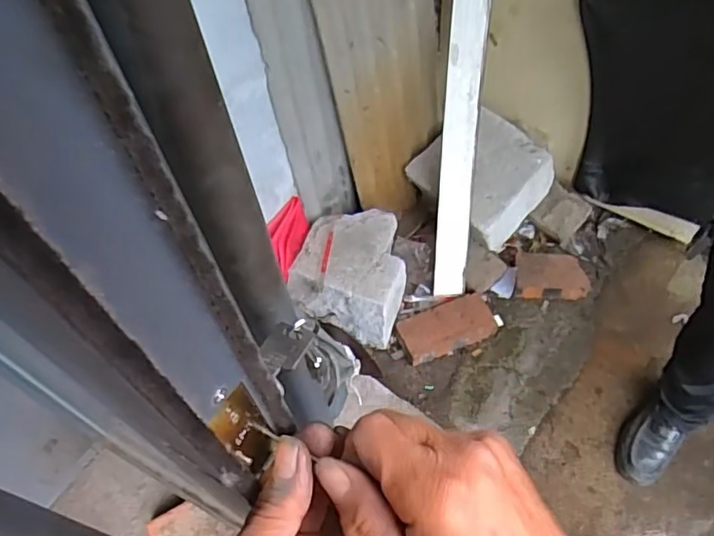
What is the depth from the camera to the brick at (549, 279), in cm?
138.1
